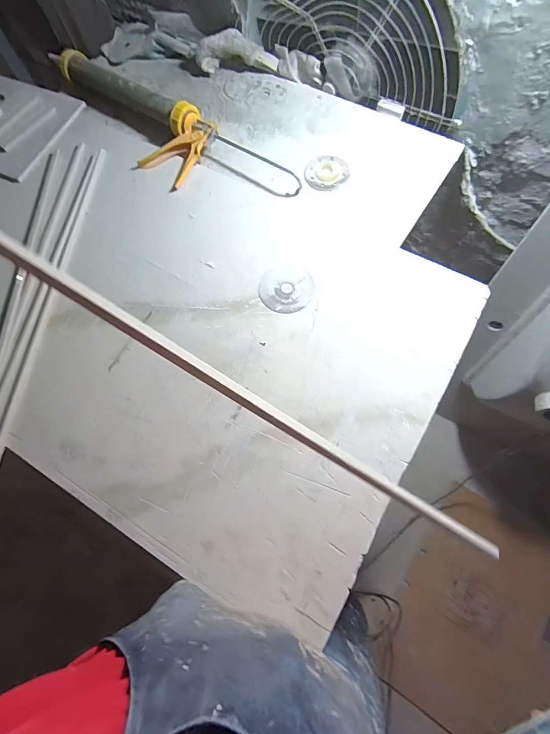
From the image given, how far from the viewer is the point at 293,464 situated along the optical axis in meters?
0.55

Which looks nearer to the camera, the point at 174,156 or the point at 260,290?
the point at 260,290

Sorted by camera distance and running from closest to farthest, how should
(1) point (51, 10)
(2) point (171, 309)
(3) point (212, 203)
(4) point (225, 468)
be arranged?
(4) point (225, 468) → (2) point (171, 309) → (3) point (212, 203) → (1) point (51, 10)

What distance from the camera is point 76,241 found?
0.70m

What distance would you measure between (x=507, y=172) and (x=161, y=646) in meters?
0.99

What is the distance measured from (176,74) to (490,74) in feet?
2.08

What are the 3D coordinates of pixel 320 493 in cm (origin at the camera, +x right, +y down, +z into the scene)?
(6.7, 18.6, 53.6)

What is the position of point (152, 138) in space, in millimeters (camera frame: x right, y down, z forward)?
(-272, -506, 809)

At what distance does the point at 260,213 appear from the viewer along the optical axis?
0.70 m

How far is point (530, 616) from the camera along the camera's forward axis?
4.002 ft

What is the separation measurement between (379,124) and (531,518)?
1342 millimetres

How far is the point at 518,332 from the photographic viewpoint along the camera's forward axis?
933 millimetres

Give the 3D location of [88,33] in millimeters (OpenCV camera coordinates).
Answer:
(-561, -1002, 1096)

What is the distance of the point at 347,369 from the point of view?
23.46 inches

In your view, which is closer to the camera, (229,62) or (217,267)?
(217,267)

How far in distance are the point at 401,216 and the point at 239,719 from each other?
0.73 metres

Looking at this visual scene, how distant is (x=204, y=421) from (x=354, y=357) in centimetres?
26.4

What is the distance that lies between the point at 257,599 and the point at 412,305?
510mm

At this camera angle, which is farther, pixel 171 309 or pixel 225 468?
pixel 171 309

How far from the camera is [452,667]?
3.703ft

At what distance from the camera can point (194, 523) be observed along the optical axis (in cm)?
51.7

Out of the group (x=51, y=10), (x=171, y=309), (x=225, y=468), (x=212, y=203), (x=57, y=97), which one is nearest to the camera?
(x=225, y=468)

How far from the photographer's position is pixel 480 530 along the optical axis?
4.119 ft
